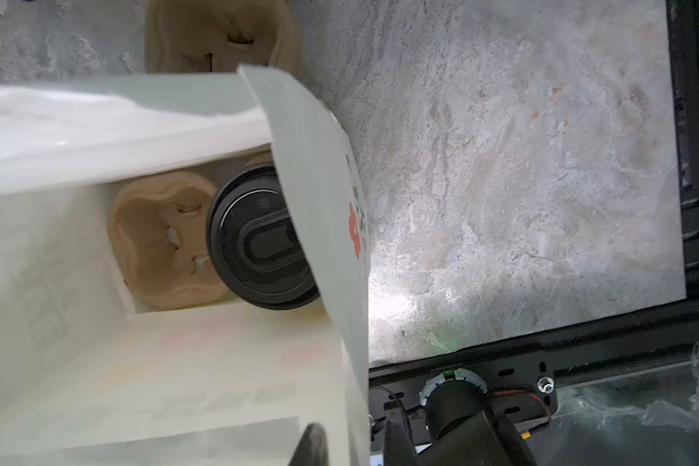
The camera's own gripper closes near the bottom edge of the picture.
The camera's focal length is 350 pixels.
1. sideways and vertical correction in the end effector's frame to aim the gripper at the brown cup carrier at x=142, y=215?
17.1 centimetres left, then 2.1 centimetres down
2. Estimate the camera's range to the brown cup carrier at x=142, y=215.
roughly 28.8 centimetres
